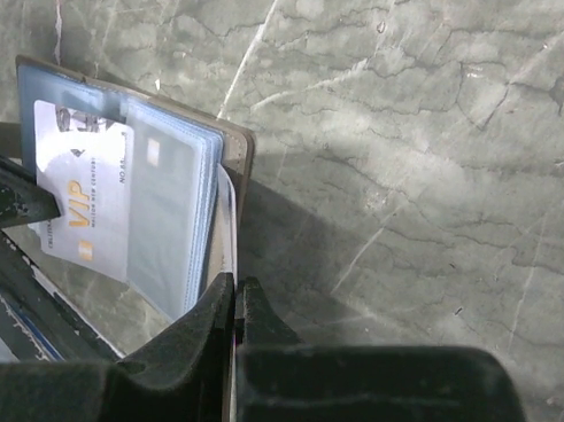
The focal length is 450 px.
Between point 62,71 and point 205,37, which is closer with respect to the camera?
point 205,37

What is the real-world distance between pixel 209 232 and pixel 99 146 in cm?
7.0

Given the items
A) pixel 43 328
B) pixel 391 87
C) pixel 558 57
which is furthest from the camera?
pixel 43 328

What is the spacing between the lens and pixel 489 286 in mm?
127

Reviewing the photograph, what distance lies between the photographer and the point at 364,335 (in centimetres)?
15.5

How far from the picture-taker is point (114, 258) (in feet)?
0.740

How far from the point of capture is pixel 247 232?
0.586 ft

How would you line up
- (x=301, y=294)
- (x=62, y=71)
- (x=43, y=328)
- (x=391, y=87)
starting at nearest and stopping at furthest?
(x=391, y=87) → (x=301, y=294) → (x=62, y=71) → (x=43, y=328)

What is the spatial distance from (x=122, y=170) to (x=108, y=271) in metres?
0.062

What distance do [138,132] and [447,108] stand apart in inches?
4.93

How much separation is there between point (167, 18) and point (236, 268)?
0.104m

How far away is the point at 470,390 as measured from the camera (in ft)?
0.105

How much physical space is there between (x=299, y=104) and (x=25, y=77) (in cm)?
14.9

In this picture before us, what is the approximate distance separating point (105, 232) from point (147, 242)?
31 mm

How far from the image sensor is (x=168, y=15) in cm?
18.0

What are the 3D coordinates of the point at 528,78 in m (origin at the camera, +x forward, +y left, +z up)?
(0.111, -0.059, 0.031)

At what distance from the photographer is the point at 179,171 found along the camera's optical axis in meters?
0.179

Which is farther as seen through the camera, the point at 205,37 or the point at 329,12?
the point at 205,37

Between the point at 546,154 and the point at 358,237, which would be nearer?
the point at 546,154

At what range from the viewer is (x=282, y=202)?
0.165 metres

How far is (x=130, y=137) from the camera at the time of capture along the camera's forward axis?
19.4 cm

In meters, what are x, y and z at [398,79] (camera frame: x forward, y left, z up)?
(0.130, -0.032, 0.037)

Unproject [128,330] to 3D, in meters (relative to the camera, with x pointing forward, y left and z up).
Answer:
(0.256, 0.090, -0.070)
